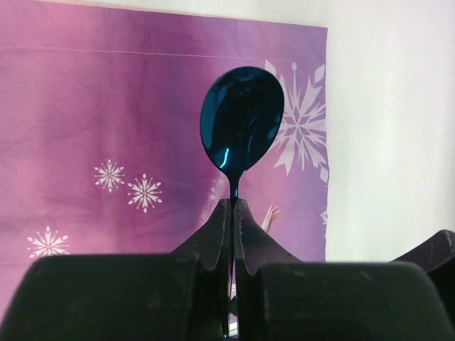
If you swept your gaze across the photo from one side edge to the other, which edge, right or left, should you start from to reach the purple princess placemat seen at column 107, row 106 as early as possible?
left
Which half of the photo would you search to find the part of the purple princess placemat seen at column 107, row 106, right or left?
left
